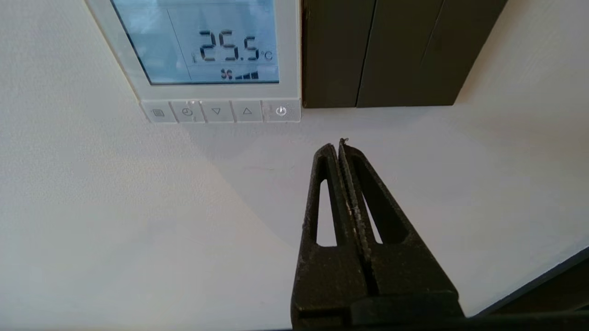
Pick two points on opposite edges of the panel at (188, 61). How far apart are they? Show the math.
Actual size ≈ 8.5 cm
Edge pixels: (117, 61), (301, 61)
Size in the image = 301 - 117 = 184 px
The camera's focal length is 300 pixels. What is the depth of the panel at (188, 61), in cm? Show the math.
Distance = focal length × actual size / size in the image = 300 × 8.5 / 184 = 13.9 cm
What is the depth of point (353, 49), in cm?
13.8
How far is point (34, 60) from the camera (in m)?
0.161
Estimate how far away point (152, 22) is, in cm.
12.2
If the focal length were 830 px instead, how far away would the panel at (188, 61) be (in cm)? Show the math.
Distance = focal length × actual size / size in the image = 830 × 8.5 / 184 = 38.3 cm
